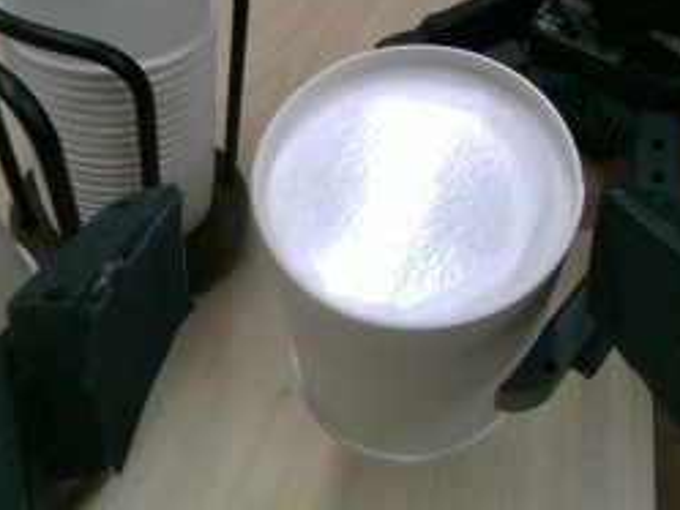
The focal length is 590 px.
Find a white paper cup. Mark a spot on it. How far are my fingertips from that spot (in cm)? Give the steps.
Where the fingertips would meet: at (381, 222), depth ≈ 11.4 cm
White paper cup: at (416, 189), depth ≈ 9.9 cm
Ahead = object depth - fingertip depth = 9.9 - 11.4 = -1.5 cm
Right of the fingertips ≈ 0.5 cm
Down from the fingertips ≈ -0.6 cm
Distance = sqrt(ahead^2 + right^2 + down^2) = sqrt((-1.5)^2 + 0.5^2 + (-0.6)^2) = 1.7 cm
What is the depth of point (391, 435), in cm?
13.4
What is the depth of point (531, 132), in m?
0.101
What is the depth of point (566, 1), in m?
0.179
